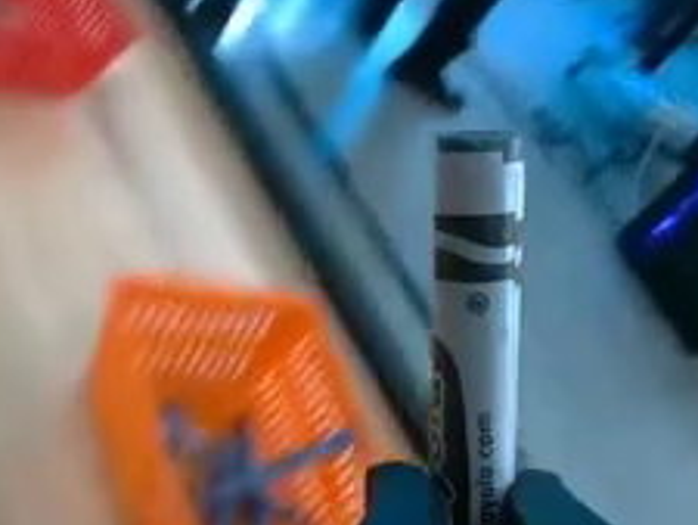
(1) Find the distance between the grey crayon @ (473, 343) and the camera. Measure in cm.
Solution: 9.4 cm.
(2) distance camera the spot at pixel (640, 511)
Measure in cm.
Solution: 231.3 cm.
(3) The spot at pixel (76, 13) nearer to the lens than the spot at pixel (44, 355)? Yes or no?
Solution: No.
